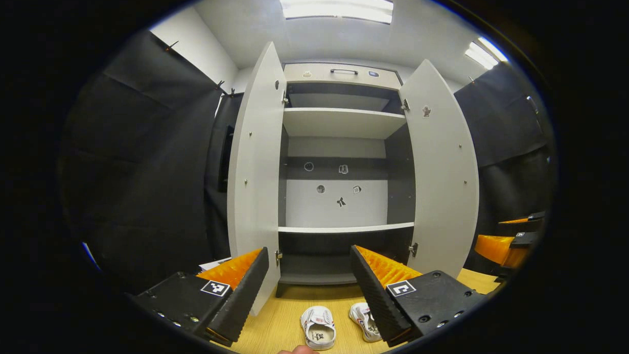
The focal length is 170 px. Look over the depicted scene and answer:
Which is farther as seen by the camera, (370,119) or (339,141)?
(339,141)

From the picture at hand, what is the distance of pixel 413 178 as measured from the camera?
1.713ft

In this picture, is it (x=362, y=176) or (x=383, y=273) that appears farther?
(x=362, y=176)

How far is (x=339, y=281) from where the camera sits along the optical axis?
402 millimetres

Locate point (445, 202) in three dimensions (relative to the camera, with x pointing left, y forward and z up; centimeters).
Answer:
(-35.3, 33.2, -7.7)

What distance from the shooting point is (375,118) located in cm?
56.2

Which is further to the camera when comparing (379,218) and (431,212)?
(379,218)

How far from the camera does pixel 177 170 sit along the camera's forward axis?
652 mm

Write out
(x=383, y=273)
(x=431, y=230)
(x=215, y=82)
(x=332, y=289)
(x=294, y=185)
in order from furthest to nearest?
(x=215, y=82) → (x=294, y=185) → (x=332, y=289) → (x=431, y=230) → (x=383, y=273)

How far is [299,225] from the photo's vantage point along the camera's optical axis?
699 millimetres

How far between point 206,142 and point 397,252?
4.193 feet

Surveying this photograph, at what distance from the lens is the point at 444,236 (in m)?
0.31

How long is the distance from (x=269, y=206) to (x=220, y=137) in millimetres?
878

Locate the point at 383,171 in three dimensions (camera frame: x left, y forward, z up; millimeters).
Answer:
(-344, 765, 32)

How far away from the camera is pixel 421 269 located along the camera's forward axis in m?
0.36

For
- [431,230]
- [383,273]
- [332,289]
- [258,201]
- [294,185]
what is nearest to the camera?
[383,273]

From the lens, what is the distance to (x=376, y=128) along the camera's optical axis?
25.66 inches

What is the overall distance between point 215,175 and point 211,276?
970 millimetres

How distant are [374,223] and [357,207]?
0.434 ft

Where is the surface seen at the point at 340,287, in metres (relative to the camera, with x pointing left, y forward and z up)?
(-0.103, 0.509, -0.505)

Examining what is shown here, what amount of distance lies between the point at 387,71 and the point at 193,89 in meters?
1.14

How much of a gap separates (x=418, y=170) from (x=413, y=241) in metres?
0.28

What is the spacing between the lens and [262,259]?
0.426 feet
